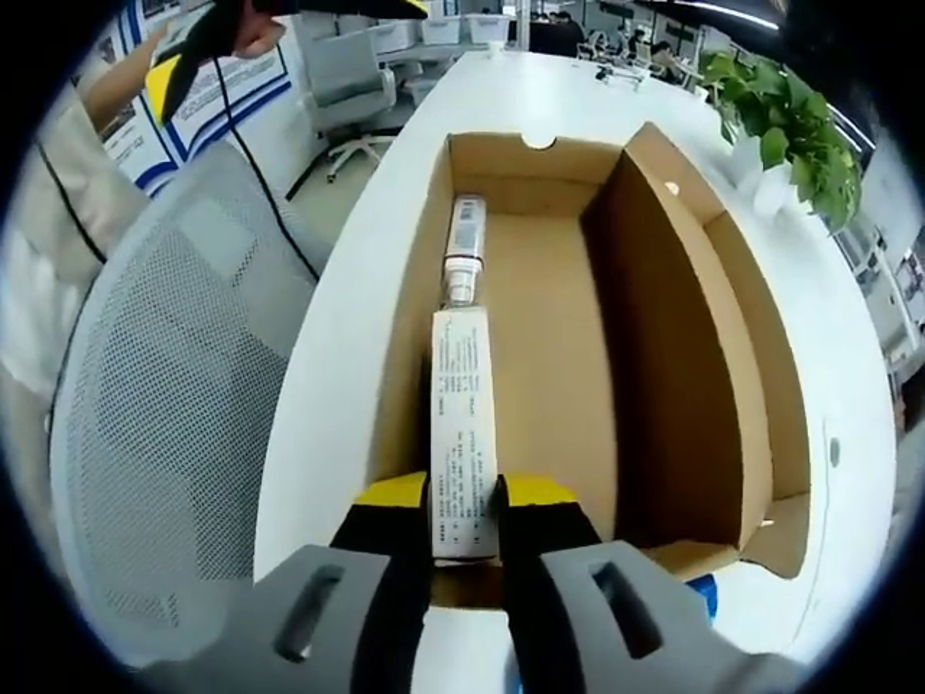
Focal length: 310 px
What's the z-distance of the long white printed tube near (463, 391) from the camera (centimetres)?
13.3 cm
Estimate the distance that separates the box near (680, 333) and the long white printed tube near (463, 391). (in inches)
5.0 in
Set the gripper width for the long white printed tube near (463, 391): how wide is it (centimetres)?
2.7 cm
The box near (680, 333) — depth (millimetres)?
143 mm
